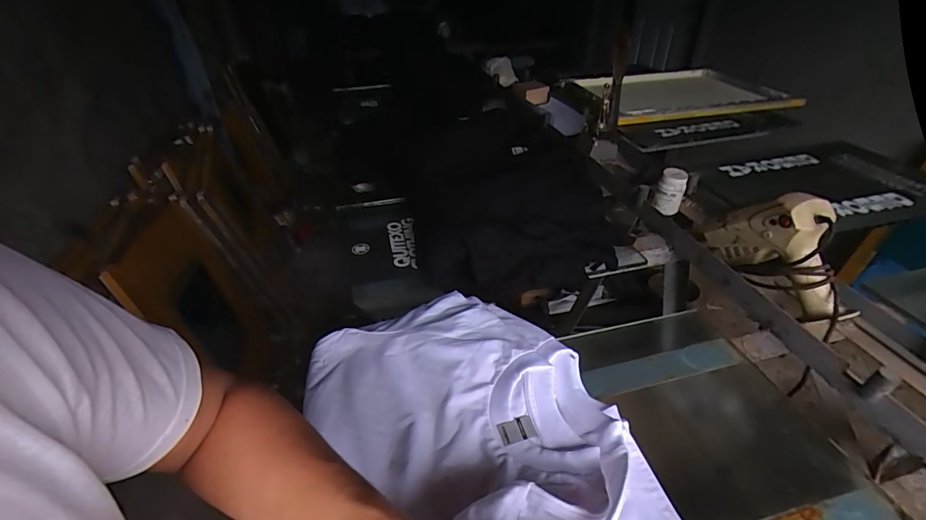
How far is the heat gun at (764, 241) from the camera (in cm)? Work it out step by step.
Endpoints: (705, 244), (837, 214)
True size ≈ 25.3 cm
Apparent size = √((837 - 705)² + (244 - 214)²) = 135 px
Focal length ≈ 420 px
Depth = focal length · true size / apparent size = 420 · 25.3 / 135 = 78.7 cm
